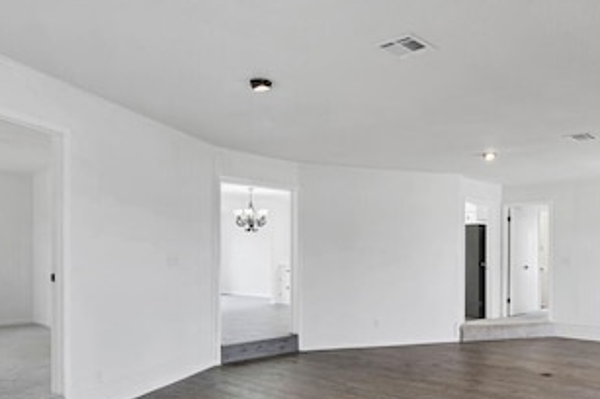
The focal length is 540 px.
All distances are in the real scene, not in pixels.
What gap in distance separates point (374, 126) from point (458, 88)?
1.36 m

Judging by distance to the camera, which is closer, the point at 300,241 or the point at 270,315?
the point at 300,241

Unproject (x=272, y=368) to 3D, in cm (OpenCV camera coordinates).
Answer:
(-29, 200, 627)

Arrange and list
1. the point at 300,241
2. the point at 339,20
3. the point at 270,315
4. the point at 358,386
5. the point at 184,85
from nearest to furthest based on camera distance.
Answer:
the point at 339,20 < the point at 184,85 < the point at 358,386 < the point at 300,241 < the point at 270,315

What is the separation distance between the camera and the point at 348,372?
5986 millimetres

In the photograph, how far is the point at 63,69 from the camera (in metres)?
4.17

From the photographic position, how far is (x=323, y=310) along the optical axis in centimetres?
746

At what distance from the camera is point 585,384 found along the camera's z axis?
512cm

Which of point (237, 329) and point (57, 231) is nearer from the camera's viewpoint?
point (57, 231)

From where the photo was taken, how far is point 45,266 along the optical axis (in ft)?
31.0

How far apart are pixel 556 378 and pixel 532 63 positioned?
374 centimetres

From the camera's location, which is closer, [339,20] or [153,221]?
[339,20]

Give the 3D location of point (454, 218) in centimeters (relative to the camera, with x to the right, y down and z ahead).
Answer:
(246, 30, 815)

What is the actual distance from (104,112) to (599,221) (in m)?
7.21

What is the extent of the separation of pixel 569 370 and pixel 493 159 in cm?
280

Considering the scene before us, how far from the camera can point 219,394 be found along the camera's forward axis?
17.1 feet

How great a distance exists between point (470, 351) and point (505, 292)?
2.60 m

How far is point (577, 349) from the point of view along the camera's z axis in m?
7.11

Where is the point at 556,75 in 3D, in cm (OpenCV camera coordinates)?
(180, -87, 359)

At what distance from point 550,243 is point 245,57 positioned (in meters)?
7.07

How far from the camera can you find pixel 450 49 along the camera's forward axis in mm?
3254

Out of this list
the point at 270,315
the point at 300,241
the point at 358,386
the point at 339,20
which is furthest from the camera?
the point at 270,315

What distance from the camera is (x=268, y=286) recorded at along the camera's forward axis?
1333 cm
